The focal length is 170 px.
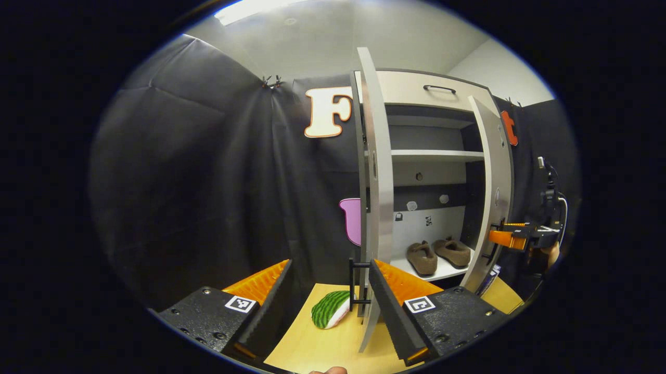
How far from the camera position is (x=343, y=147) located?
68.0cm

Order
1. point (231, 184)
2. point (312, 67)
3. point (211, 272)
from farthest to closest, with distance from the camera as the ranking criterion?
point (312, 67)
point (231, 184)
point (211, 272)

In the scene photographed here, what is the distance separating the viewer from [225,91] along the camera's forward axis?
0.397 meters

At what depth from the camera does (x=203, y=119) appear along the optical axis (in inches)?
13.44

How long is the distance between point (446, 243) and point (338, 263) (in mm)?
523

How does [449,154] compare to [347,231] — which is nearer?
[449,154]

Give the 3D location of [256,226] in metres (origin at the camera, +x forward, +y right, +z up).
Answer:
(0.569, -0.290, -0.156)

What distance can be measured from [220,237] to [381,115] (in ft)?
1.738

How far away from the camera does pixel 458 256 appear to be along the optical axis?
1.368 ft

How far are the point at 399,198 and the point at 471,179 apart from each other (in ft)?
1.174

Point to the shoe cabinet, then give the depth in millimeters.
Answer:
(431,98), 342 millimeters

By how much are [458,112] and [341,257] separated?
0.844m

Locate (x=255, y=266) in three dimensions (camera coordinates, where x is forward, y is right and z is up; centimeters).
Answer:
(51.7, -29.3, -32.9)

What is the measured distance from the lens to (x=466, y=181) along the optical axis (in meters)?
0.578

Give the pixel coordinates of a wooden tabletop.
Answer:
(333, 345)

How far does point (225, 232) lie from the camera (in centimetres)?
42.5

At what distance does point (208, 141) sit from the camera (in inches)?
14.81

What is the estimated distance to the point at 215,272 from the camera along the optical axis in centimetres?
34.3

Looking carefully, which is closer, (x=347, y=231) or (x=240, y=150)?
(x=240, y=150)
